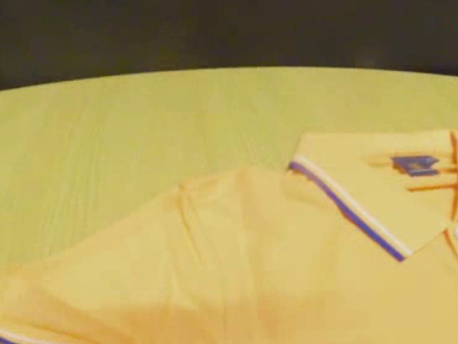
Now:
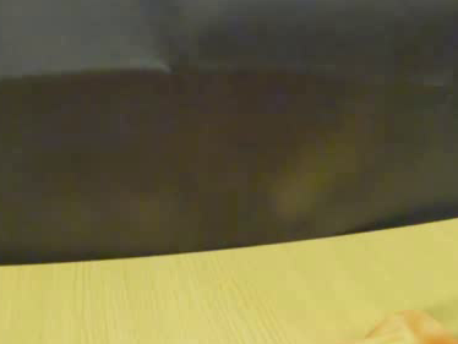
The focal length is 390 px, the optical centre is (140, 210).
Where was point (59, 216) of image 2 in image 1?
[205, 36]
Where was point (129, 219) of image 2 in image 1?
[260, 41]
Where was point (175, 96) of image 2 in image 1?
out of view
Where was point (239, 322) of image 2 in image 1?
[354, 109]
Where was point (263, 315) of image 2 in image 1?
[372, 108]
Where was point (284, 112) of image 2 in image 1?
out of view
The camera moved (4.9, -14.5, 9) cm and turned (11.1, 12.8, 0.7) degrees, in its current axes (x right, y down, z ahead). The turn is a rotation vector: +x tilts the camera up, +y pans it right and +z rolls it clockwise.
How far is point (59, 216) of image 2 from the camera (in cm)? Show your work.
Same point in image 1: (205, 36)
Lens distortion: too large to triangulate
Estimated depth ≈ 33.9 cm
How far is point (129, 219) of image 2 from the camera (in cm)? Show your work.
Same point in image 1: (260, 41)
Lens distortion: too large to triangulate
Estimated depth ≈ 35.0 cm
